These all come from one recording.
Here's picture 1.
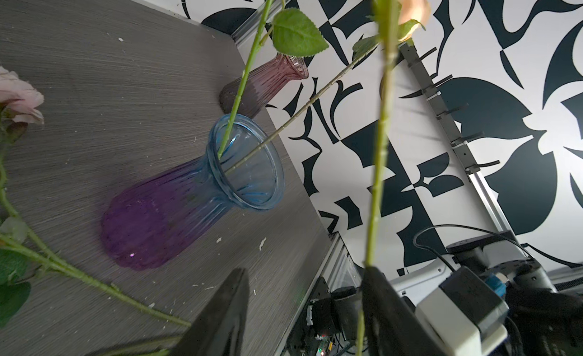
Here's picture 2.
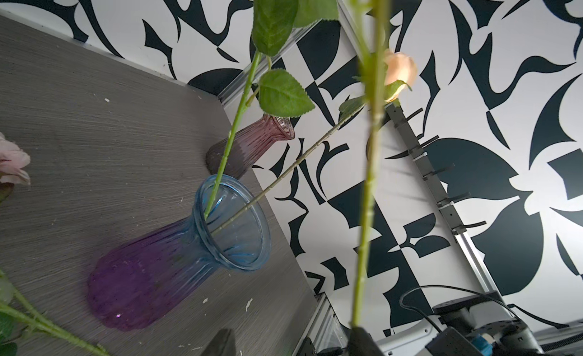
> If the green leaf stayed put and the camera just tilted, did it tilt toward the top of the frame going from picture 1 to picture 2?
Yes.
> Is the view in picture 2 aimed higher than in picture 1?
Yes.
